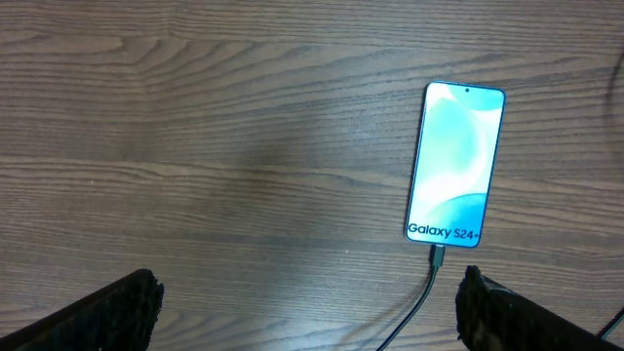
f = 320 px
Input: will need to grip the phone, how wide is it
(1) 3.0 inches (2) 6.3 inches (3) 13.1 inches
Output: 1
Input: Measure the phone for me, longest side.
(1) 10.0 inches (2) 6.2 inches (3) 16.1 inches
Output: 2
Input: Depth estimate for the phone, please.
(1) 11.9 inches (2) 72.7 inches (3) 39.7 inches (4) 21.7 inches
Output: 1
